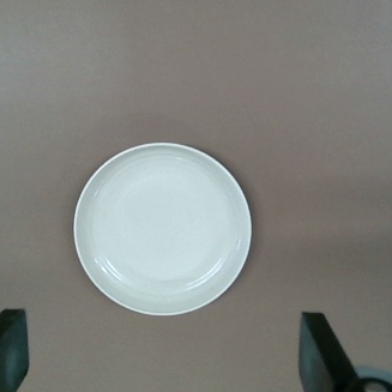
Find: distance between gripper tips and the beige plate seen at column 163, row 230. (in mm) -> 377
